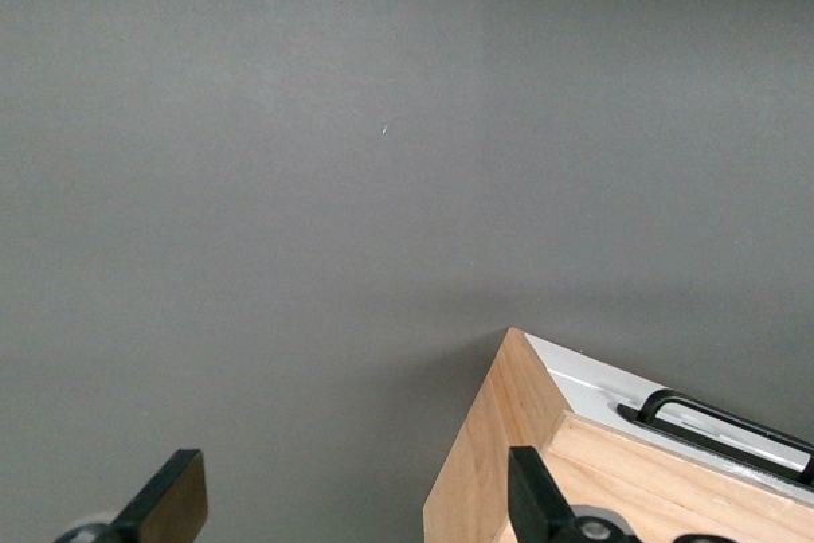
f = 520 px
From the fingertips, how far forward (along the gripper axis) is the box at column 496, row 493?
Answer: About 26.5 cm.
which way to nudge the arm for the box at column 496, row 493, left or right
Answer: Right.
